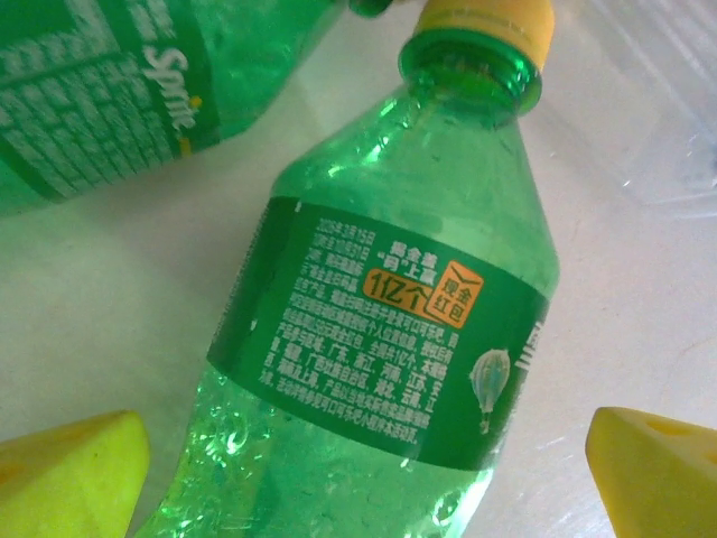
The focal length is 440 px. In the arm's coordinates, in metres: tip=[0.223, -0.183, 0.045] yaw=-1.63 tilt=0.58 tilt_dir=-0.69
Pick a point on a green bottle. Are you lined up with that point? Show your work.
Green bottle: at (382, 336)
Going straight down, the gripper lands at: (366, 432)
Gap right in the image ≈ -0.007 m, ignoring height (the point only appears right of the landing spot because of the viewpoint)
Gap up in the image ≈ 0.024 m
Image right, in the arm's axes = (cos(yaw), sin(yaw)) = (cos(-1.63), sin(-1.63)) = (-0.059, -0.998)
Image up, in the arm's axes = (-sin(yaw), cos(yaw)) = (0.998, -0.059)
Move = gap right * image right + gap up * image up = -0.007 * (-0.059, -0.998) + 0.024 * (0.998, -0.059) = (0.024, 0.006) m
New position = tip + move = (0.223, -0.183) + (0.024, 0.006) = (0.247, -0.177) m
Length of the move = sqrt(0.024^2 + 0.006^2) = 0.025 m
Lined up (within 0.02 m)? 0.025 >= 0.02, so no
